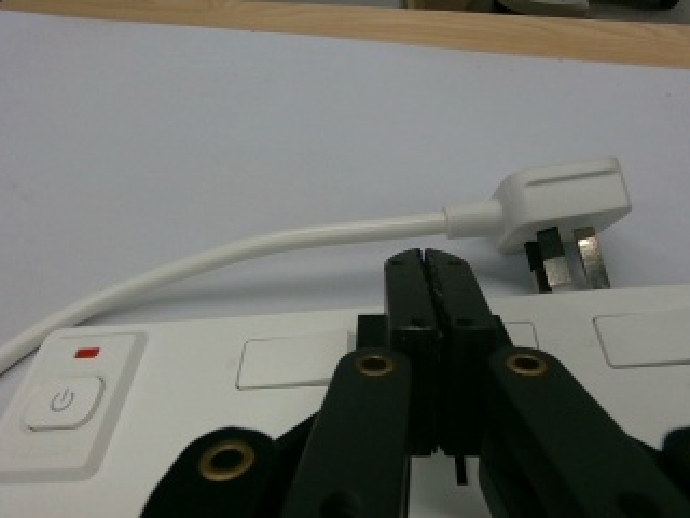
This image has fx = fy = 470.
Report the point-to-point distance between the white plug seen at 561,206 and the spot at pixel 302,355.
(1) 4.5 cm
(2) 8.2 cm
(2) 8.2 cm
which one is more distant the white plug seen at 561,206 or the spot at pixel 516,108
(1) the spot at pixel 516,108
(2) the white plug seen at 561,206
(1) the spot at pixel 516,108
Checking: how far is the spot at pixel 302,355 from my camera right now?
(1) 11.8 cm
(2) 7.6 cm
(1) 11.8 cm
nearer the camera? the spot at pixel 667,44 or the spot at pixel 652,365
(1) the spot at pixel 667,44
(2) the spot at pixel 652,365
(2) the spot at pixel 652,365
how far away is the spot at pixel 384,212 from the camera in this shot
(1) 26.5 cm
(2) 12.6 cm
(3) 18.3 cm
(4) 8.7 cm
(3) 18.3 cm
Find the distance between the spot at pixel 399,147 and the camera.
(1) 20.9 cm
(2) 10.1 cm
(1) 20.9 cm
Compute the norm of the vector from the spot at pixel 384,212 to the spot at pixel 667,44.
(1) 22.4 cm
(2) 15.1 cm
(1) 22.4 cm
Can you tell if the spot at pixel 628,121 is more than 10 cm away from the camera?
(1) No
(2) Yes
(2) Yes
